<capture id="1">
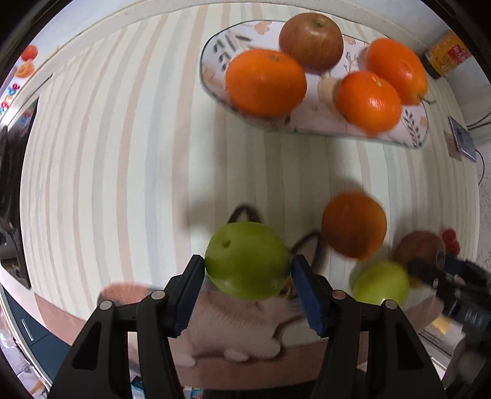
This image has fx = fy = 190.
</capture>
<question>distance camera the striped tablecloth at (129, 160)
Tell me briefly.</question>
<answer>About 15.6 centimeters.</answer>
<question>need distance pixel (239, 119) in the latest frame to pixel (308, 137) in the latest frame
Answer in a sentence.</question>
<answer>It comes to 6.6 centimeters.</answer>
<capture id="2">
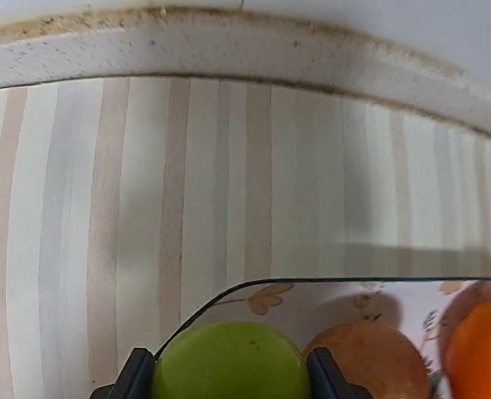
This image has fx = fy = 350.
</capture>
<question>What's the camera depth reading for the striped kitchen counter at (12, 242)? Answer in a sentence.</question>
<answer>The camera is 15.5 centimeters from the striped kitchen counter at (12, 242).</answer>
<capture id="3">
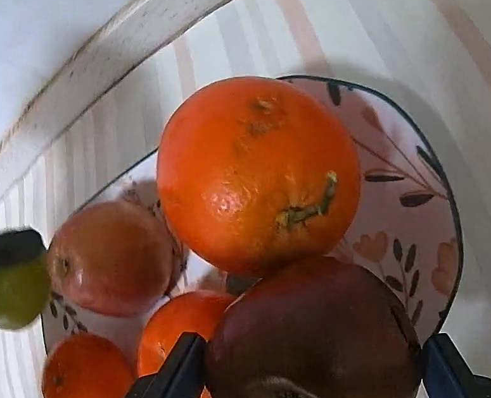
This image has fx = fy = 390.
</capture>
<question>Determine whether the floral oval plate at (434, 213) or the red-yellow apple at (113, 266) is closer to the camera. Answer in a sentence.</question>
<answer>That would be the floral oval plate.</answer>
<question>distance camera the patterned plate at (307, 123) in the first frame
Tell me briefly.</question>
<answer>14.4 centimeters or so.</answer>
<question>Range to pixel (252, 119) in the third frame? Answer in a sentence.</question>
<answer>I'd estimate 12.0 centimeters.</answer>
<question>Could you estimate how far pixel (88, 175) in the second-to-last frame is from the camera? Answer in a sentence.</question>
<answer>It's roughly 17.1 centimeters from the lens.</answer>
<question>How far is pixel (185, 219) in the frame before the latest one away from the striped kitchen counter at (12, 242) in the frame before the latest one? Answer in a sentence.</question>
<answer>My estimate is 9.7 centimeters.</answer>
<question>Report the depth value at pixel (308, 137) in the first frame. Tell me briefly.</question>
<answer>16.0 centimeters from the camera.</answer>
